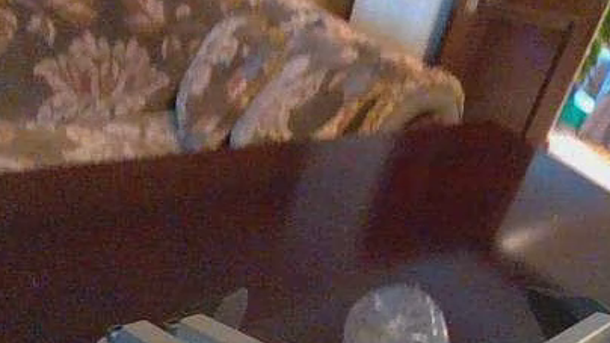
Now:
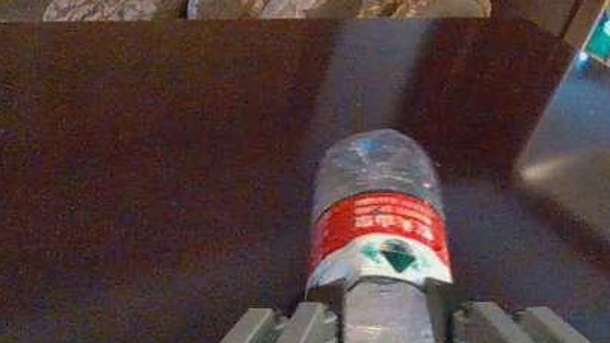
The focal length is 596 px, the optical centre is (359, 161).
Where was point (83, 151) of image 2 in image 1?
[105, 296]
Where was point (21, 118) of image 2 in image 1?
[50, 267]
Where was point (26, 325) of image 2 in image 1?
out of view
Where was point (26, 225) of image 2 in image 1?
out of view
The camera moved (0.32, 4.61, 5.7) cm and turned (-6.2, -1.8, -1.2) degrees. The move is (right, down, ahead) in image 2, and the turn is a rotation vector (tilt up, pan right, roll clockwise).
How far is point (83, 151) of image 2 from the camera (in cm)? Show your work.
Match in image 1: (105, 296)
Lens distortion: small
With the camera's turn undone = (105, 296) rotated by (6.2, 1.8, 1.2) degrees = (129, 223)
Shift in y = 223 − 151 = 72 px
Pixels from centre = 223 − 161 = 62 px
Depth = (focal length × move down − pixels from centre × move ahead) ÷ shift = (596 × 4.61 − 62 × 5.7) ÷ 72 = (2747.56 − 353.4) ÷ 72 = 2394.16 ÷ 72 = 33.3 cm
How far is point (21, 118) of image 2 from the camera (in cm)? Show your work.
Match in image 1: (50, 267)
Lens distortion: small
With the camera's turn undone = (50, 267) rotated by (6.2, 1.8, 1.2) degrees = (76, 194)
Shift in y = 194 − 118 = 76 px
Pixels from centre = 194 − 161 = 33 px
Depth = (focal length × move down − pixels from centre × move ahead) ÷ shift = (596 × 4.61 − 33 × 5.7) ÷ 76 = (2747.56 − 188.1) ÷ 76 = 2559.46 ÷ 76 = 33.7 cm
